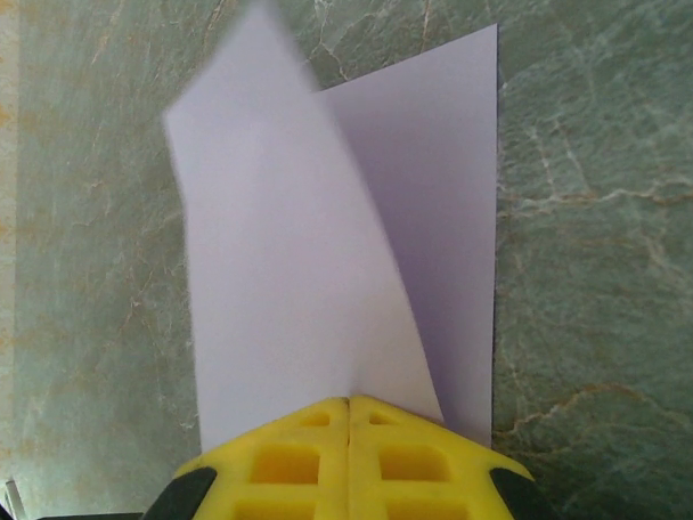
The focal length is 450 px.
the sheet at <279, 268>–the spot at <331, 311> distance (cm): 2
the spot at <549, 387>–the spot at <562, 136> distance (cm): 4
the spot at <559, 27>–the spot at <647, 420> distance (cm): 6
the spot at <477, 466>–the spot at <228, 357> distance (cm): 10
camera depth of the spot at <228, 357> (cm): 14
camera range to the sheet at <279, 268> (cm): 12
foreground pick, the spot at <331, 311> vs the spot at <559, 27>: spot at <559, 27>
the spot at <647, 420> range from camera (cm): 6
